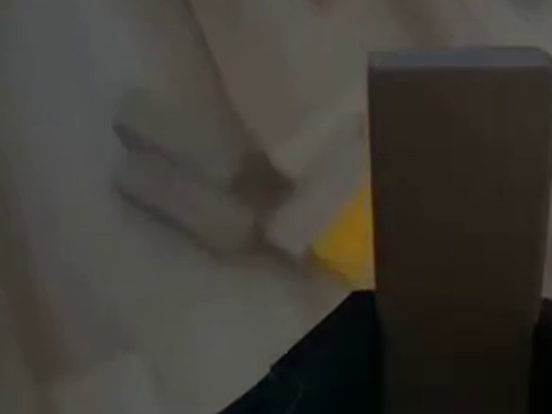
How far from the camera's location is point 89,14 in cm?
39.7

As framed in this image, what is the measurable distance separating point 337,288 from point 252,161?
0.087 m

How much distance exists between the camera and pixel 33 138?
0.364 m

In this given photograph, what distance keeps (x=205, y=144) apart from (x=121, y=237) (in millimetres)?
67

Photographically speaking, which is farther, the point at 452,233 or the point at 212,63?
the point at 212,63

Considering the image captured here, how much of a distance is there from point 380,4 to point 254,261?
19.0cm

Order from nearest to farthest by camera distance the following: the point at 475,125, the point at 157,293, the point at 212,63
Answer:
the point at 475,125
the point at 157,293
the point at 212,63

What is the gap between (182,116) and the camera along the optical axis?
0.366 meters

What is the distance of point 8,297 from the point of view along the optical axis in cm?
32.9

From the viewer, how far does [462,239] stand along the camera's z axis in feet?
0.283

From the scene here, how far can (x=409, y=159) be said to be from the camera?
84 mm

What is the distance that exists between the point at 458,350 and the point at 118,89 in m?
0.318

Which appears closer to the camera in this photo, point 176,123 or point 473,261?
point 473,261

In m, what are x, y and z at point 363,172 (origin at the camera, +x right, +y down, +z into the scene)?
(0.048, -0.018, 0.329)

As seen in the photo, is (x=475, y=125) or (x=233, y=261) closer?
(x=475, y=125)

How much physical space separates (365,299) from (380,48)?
306mm

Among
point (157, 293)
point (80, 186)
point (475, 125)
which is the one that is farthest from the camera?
point (80, 186)

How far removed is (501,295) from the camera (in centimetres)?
8.8

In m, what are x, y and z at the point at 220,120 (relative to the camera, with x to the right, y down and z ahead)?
(-0.030, -0.049, 0.364)

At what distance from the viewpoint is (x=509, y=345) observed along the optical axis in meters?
0.090

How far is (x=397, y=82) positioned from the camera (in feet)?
0.264

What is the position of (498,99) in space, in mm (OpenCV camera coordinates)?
(30, -15, 79)

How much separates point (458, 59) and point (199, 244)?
0.868 feet
